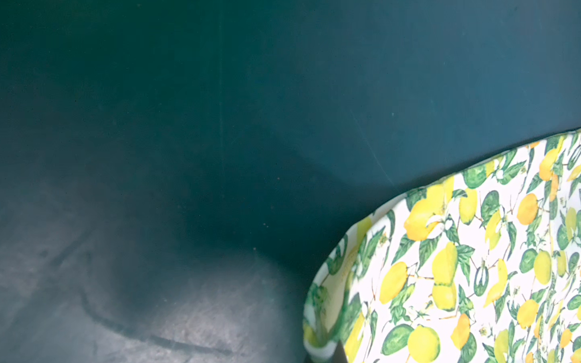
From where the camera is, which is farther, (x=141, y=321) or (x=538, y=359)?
(x=538, y=359)

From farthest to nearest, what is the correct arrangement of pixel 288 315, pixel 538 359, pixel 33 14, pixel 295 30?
pixel 538 359, pixel 288 315, pixel 295 30, pixel 33 14

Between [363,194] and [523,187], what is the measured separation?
132 mm

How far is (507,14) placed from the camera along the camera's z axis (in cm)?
13.5

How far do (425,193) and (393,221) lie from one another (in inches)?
0.96

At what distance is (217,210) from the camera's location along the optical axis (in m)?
0.106

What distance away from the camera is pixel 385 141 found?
0.124 metres

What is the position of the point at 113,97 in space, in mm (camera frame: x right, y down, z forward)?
(-53, -24, 89)

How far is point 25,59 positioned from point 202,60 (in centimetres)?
4.4

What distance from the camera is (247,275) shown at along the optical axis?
11.4cm

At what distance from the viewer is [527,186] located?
16.8cm

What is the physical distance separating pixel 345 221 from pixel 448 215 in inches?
2.59

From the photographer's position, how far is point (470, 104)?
13.9 cm

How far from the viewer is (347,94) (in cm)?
11.3

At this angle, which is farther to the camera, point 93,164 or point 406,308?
point 406,308

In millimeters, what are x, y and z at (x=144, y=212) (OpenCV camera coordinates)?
(-48, 10, 98)

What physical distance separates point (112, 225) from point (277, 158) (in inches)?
2.29

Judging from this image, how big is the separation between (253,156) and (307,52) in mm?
43

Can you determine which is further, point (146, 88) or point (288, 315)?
point (288, 315)

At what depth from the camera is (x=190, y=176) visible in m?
0.100

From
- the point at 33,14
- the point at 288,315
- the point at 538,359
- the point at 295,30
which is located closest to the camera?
the point at 33,14

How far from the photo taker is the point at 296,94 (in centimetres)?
10.6

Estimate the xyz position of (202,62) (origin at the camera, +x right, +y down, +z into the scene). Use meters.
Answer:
(-0.028, -0.037, 0.094)
